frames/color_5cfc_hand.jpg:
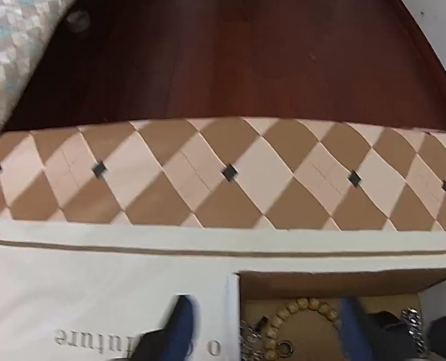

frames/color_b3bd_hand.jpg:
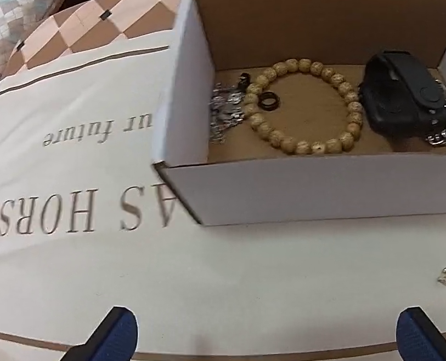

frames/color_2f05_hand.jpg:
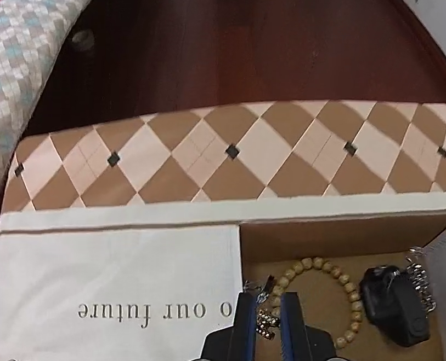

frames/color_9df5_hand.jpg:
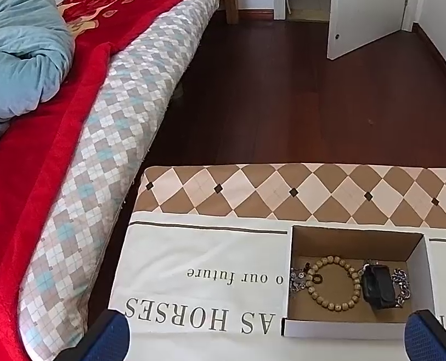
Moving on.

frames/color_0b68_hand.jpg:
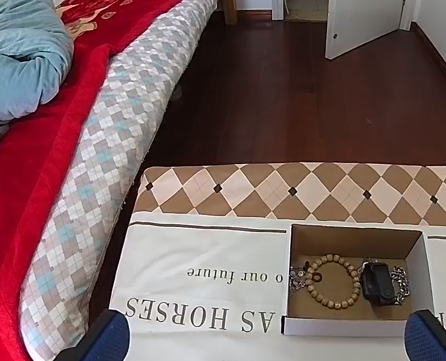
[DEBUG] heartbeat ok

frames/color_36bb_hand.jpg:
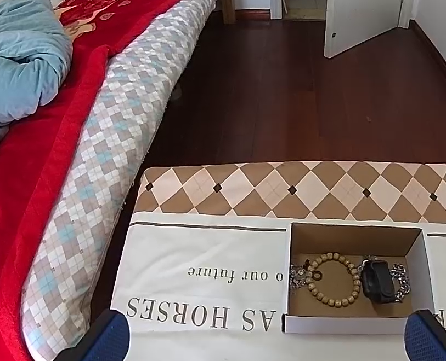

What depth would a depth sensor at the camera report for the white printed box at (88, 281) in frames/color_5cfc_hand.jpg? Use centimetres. approximately 24.7 centimetres
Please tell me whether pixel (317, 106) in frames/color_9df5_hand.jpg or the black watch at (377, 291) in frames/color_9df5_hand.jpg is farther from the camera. pixel (317, 106) in frames/color_9df5_hand.jpg
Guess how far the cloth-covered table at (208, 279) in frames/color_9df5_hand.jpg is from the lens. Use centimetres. approximately 44.2 centimetres
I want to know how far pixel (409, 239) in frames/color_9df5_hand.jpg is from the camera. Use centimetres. approximately 37.9 centimetres
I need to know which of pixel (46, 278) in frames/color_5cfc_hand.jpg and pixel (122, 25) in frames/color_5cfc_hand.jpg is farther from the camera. pixel (122, 25) in frames/color_5cfc_hand.jpg
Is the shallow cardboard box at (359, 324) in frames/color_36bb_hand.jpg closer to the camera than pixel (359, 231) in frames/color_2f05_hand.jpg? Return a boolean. false
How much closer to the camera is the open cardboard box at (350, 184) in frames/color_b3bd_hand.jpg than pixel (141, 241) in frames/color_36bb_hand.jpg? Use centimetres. 36.9 centimetres
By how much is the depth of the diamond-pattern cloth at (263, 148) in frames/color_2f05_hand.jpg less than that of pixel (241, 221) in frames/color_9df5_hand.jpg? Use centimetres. 16.7 centimetres
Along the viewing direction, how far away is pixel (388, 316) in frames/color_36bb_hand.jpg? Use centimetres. approximately 36.9 centimetres
